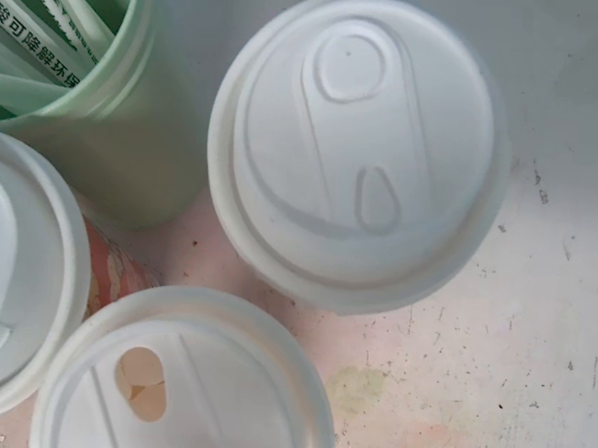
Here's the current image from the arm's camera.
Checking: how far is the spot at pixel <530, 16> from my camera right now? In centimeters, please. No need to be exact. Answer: Roughly 36 centimeters.
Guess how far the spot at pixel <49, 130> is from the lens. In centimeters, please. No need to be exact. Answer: Its depth is about 17 centimeters.
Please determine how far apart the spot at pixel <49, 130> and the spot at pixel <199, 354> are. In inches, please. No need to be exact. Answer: My estimate is 4 inches.
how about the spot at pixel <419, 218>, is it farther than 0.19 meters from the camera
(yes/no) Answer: No.
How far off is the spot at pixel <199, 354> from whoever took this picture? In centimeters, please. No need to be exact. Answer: Looks like 12 centimeters.
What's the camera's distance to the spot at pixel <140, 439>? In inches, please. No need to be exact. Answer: Somewhere near 5 inches.
